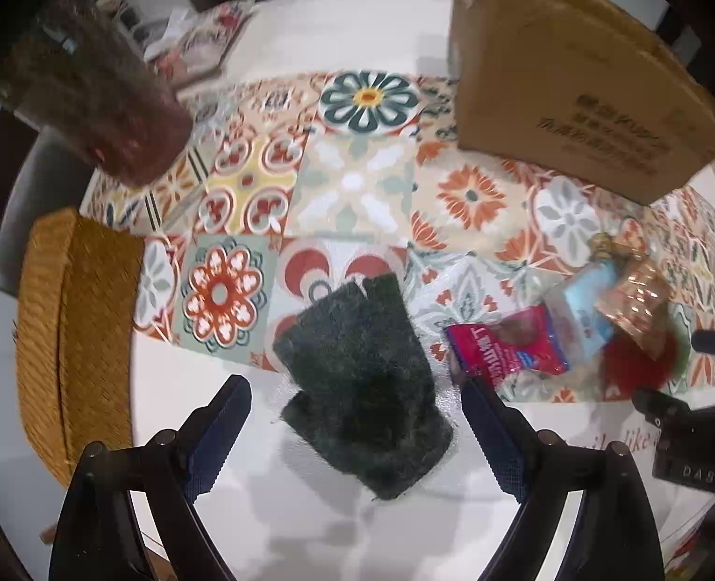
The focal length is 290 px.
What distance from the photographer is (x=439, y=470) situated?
0.554ft

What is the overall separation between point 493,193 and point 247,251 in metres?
0.196

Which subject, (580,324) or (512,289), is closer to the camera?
(580,324)

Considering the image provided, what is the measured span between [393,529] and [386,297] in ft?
0.587

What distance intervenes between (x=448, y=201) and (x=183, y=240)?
22.4 centimetres

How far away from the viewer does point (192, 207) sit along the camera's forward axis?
225 mm

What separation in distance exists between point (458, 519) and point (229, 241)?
11.28 inches

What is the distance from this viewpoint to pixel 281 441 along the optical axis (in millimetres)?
184

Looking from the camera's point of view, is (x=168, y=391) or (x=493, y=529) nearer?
(x=493, y=529)

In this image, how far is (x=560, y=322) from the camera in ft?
0.510

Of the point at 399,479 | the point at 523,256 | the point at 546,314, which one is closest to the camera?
the point at 399,479

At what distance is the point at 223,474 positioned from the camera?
183mm

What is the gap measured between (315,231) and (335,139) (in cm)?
8.6

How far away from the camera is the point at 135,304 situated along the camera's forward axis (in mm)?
217

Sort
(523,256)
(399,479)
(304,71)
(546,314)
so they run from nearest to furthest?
1. (399,479)
2. (546,314)
3. (523,256)
4. (304,71)

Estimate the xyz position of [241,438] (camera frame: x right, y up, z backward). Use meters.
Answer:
(-0.089, -0.113, -0.187)

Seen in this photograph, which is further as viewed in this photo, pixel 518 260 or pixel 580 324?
pixel 518 260

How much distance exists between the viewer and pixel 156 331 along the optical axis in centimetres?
21.0

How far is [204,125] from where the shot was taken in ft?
0.800

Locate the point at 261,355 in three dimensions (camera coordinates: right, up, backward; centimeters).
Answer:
(-6.9, -4.7, -19.6)

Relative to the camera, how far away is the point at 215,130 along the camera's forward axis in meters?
0.240

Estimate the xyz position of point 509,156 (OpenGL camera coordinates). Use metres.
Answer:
(0.125, 0.112, -0.196)

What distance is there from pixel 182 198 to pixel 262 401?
0.200 m
